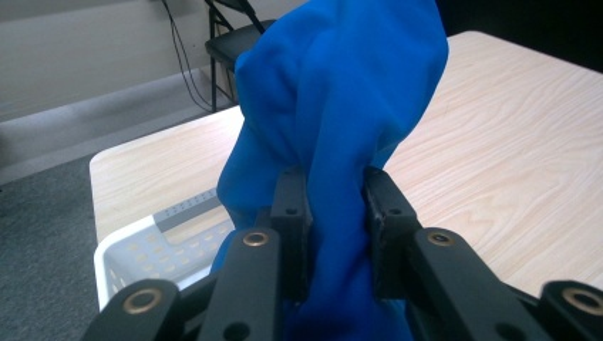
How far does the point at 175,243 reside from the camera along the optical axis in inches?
10.67

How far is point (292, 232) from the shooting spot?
0.254ft

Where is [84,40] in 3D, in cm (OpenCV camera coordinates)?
(-83.4, -50.1, 117.3)

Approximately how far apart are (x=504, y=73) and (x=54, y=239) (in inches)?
57.12

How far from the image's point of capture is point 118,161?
414mm

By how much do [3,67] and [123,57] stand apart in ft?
1.254

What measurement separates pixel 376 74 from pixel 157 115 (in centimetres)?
171.2

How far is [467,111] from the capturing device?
1.543 feet

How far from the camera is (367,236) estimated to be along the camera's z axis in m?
0.086

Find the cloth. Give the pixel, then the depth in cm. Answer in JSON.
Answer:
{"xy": [342, 105], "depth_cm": 8.7}

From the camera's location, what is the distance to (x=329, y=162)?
8.5cm

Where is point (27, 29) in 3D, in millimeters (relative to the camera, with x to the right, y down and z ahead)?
(-958, -495, 1072)

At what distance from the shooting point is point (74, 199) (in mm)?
1256

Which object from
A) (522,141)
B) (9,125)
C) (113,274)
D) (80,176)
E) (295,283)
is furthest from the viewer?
(9,125)

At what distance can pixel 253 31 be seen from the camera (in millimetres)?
1286

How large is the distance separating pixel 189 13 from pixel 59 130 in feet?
3.018

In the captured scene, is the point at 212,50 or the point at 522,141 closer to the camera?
the point at 522,141

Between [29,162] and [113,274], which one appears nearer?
[113,274]
